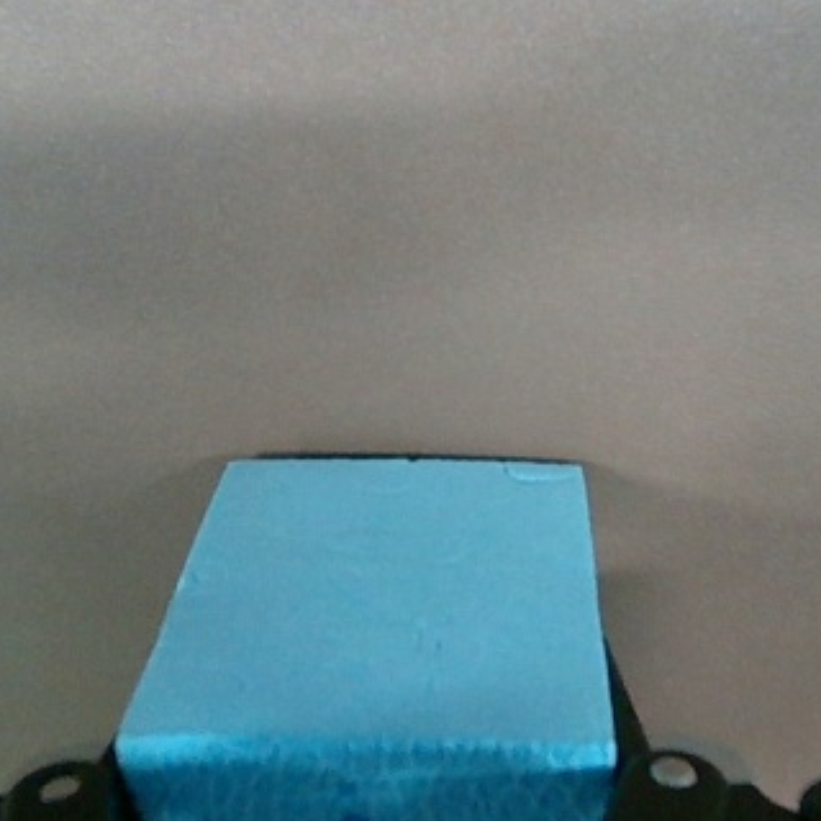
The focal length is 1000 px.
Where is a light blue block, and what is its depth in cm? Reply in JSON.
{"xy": [365, 737], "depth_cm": 11.0}
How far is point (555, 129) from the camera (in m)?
0.154
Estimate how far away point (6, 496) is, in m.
0.182
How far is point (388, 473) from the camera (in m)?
0.162
